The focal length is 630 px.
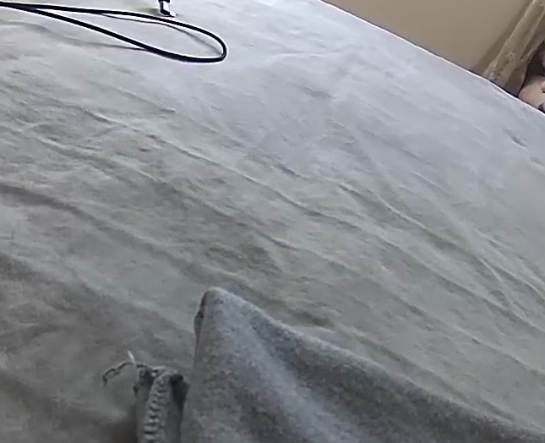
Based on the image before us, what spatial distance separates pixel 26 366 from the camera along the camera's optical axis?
212 mm

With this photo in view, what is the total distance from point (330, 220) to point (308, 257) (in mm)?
62

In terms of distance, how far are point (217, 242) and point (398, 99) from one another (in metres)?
0.559

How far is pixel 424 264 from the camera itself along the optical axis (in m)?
0.421

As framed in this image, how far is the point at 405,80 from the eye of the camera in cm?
97.3

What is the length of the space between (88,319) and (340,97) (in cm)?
50.9

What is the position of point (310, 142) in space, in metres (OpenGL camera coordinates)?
(0.032, 0.069, -0.541)

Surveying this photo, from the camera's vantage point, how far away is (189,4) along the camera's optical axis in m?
0.861

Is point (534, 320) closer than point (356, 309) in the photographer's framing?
No

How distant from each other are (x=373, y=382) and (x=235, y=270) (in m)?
0.120

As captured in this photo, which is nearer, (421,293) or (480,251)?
(421,293)

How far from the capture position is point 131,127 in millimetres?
423

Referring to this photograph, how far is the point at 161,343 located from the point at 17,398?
0.069 metres

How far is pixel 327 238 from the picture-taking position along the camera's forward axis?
38.9 centimetres

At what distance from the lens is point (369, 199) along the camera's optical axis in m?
0.477

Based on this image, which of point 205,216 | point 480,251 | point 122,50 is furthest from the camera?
point 122,50

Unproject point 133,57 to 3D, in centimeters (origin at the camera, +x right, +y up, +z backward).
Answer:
(-12.4, 15.4, -55.9)

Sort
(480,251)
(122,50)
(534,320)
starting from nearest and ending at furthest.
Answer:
(534,320) → (480,251) → (122,50)

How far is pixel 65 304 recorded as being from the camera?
24.8 cm

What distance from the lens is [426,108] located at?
2.814ft

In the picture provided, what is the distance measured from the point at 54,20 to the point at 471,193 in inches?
17.58

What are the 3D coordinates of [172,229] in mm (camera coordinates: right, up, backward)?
(-52, -3, -330)

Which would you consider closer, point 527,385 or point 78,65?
point 527,385
